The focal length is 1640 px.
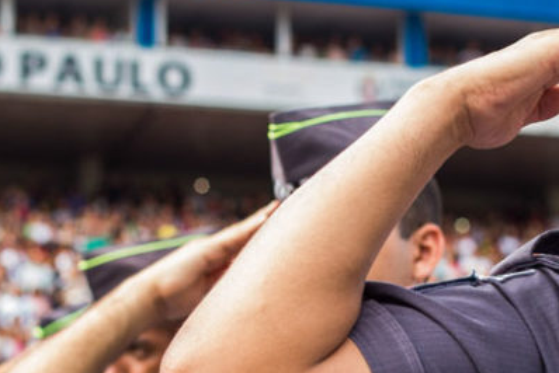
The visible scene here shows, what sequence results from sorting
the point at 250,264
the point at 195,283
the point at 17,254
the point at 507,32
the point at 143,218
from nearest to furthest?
1. the point at 250,264
2. the point at 195,283
3. the point at 17,254
4. the point at 143,218
5. the point at 507,32

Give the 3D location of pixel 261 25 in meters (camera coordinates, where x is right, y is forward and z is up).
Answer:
(-0.33, 31.55, 3.05)

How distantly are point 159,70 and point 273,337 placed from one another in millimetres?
27428

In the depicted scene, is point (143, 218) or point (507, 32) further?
point (507, 32)

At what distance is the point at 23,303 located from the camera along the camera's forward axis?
19847 millimetres

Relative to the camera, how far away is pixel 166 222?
1048 inches

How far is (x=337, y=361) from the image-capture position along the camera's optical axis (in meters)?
1.86

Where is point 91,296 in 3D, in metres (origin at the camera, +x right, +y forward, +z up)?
(-0.56, 4.93, -0.33)

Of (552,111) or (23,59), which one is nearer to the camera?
(552,111)

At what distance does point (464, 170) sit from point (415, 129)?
29.9m

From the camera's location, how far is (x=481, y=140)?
2.09m

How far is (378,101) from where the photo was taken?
3.86 metres

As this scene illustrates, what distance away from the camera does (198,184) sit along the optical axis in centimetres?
3233

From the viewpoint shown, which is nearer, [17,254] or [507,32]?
[17,254]

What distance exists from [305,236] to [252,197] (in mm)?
29891

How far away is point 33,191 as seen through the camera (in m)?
31.1

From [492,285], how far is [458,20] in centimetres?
2958

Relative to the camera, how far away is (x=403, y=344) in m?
1.89

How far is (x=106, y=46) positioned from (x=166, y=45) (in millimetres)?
1403

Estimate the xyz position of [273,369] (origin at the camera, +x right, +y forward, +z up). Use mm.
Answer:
(-7, 1824, -204)

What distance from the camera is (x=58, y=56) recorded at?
28.5 m

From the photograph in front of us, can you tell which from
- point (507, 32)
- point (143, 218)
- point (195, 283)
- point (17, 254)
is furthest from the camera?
point (507, 32)

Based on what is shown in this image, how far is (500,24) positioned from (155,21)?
6.71 m
